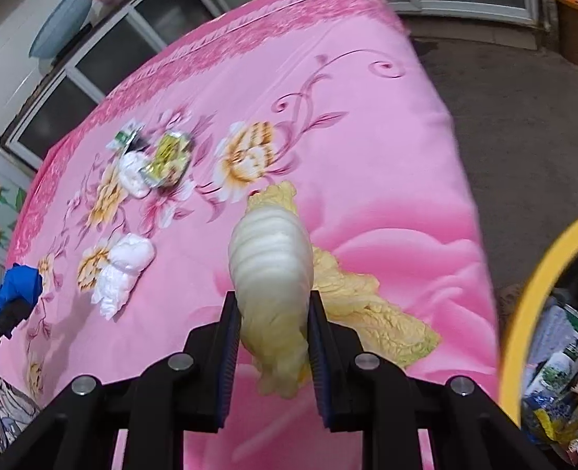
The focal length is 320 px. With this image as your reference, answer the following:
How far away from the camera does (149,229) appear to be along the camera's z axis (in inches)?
13.04

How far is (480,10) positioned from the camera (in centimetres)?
78.4

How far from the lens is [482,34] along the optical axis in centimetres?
88.4

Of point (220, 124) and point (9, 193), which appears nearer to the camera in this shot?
point (220, 124)

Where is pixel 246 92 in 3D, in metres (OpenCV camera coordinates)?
(-0.051, -0.177, 0.372)

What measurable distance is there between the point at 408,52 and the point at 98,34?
5.313ft

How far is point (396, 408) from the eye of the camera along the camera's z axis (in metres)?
0.06

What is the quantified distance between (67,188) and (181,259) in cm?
45.8

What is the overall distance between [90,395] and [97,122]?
769 mm

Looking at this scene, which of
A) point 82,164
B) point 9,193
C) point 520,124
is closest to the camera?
point 82,164

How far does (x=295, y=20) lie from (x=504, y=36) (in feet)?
3.21

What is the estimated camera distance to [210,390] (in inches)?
2.82

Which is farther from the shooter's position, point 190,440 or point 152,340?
point 152,340

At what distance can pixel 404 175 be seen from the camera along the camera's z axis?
0.742ft

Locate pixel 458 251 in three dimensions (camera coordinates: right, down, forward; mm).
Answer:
(109, 12, 187)

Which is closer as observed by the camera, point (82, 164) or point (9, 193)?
point (82, 164)

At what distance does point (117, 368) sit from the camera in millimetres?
253

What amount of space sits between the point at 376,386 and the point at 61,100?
5.907 feet

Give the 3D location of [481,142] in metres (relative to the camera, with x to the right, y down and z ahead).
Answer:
(0.552, -0.254, 0.769)

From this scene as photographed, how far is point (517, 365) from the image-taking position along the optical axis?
16.4 cm

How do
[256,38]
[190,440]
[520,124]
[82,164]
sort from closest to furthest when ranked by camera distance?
[190,440] → [256,38] → [82,164] → [520,124]

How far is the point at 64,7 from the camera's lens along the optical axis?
104.0cm

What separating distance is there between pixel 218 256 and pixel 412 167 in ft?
0.56
